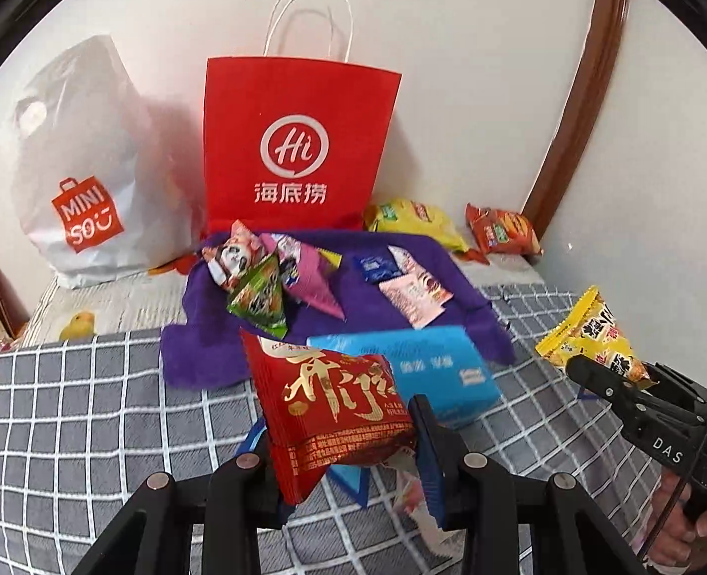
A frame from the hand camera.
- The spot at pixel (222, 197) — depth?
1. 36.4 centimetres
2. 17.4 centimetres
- 1
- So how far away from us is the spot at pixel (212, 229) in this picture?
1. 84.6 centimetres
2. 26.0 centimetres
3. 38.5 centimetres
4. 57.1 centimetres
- 3
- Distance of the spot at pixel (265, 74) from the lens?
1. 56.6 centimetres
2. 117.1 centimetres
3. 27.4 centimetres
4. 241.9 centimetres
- 3
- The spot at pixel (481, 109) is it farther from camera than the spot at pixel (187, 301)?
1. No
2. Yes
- 2
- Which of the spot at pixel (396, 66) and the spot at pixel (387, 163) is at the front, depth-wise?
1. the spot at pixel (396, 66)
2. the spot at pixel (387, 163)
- 1
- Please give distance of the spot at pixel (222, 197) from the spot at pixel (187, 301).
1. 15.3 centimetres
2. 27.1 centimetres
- 1
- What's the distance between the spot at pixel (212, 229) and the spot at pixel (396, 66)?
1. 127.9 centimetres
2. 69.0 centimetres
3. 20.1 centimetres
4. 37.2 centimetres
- 4
